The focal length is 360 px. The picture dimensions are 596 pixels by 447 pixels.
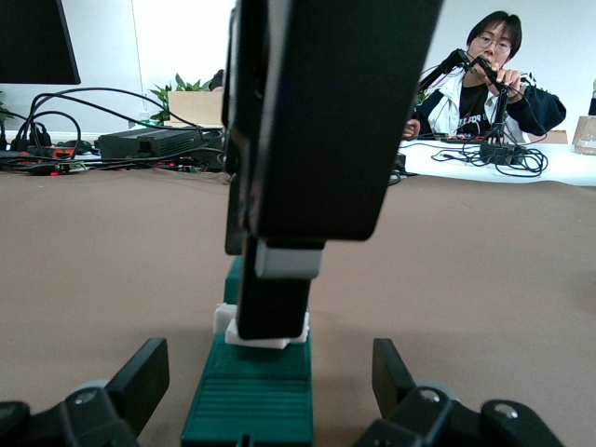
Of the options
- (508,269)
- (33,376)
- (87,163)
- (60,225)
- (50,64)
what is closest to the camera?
(33,376)

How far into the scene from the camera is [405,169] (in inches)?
28.83

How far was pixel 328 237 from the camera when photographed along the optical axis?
3.87 inches

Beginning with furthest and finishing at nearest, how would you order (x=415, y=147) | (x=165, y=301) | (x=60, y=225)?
1. (x=415, y=147)
2. (x=60, y=225)
3. (x=165, y=301)

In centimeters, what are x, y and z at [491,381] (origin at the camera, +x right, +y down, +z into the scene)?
(9.6, 7.7, 18.0)

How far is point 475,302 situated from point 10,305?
0.31 m

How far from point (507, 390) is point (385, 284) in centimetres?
11.1

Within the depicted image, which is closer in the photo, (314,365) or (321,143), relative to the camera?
(321,143)

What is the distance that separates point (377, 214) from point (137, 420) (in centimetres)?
10.7

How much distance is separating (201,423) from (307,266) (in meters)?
0.07

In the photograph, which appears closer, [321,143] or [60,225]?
[321,143]

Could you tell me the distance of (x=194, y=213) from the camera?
0.42m

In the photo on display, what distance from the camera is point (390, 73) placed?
0.265 ft

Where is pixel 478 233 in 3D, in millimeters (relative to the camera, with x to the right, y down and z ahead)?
(187, 6, 378)

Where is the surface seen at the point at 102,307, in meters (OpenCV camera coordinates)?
(-0.130, 0.053, 0.236)

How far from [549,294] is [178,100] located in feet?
3.80

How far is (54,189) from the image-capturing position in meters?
0.51

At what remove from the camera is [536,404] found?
0.17m

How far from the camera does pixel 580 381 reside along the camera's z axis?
7.13 inches

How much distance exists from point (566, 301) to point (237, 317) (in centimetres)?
24.4

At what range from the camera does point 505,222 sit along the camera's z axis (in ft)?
1.36

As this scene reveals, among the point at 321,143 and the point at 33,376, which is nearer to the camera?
the point at 321,143

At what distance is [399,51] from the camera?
0.08 metres
